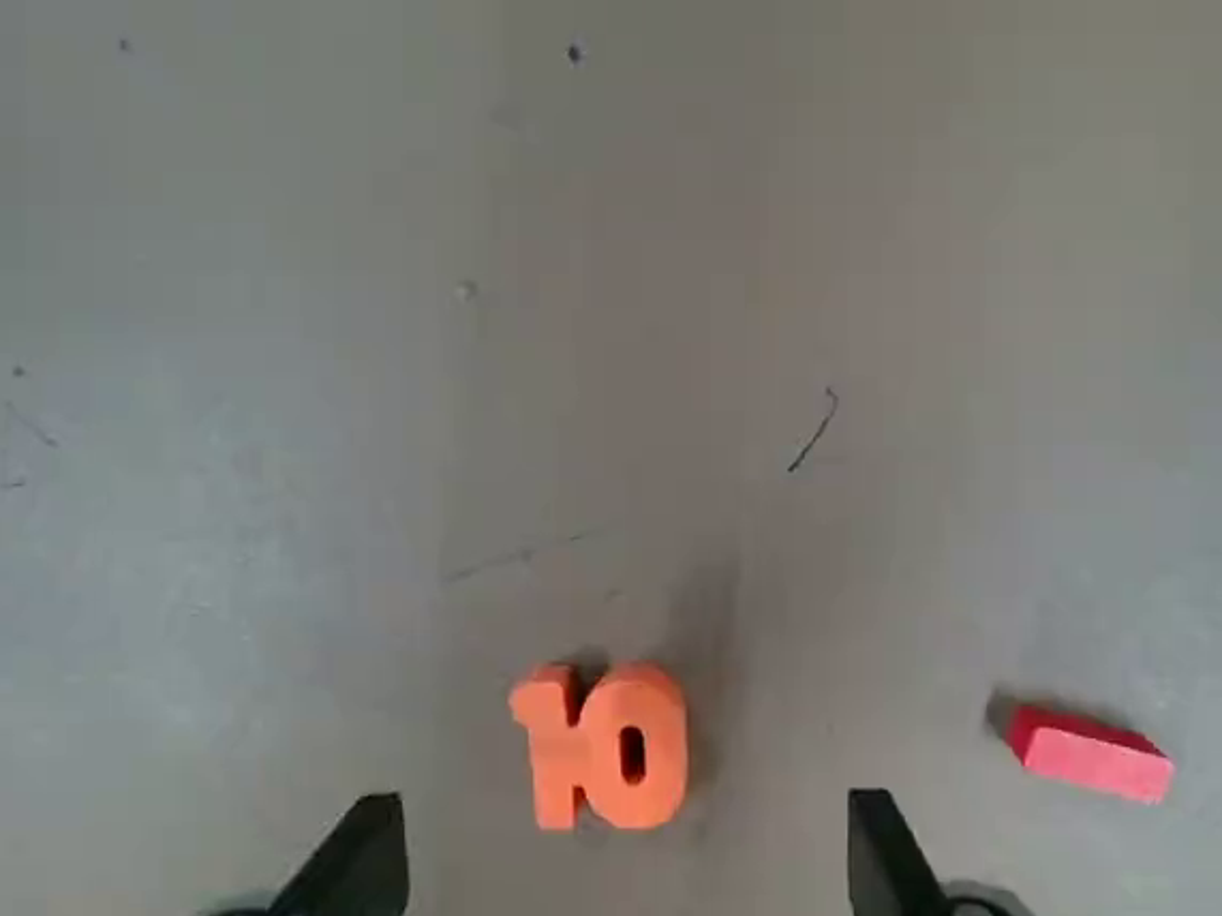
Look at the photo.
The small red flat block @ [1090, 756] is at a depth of 183 millimeters.
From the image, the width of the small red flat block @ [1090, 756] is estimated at 16 millimeters.
